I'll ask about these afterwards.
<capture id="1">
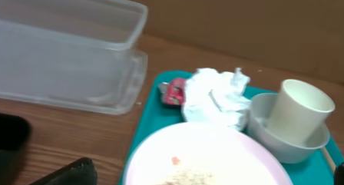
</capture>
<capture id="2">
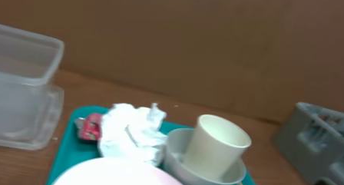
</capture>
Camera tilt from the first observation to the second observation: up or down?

Up.

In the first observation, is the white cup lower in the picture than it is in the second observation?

No.

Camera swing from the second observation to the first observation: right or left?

Left.

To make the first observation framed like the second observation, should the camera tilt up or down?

Up.

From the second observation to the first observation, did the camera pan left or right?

Left.

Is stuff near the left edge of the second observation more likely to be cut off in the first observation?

No.

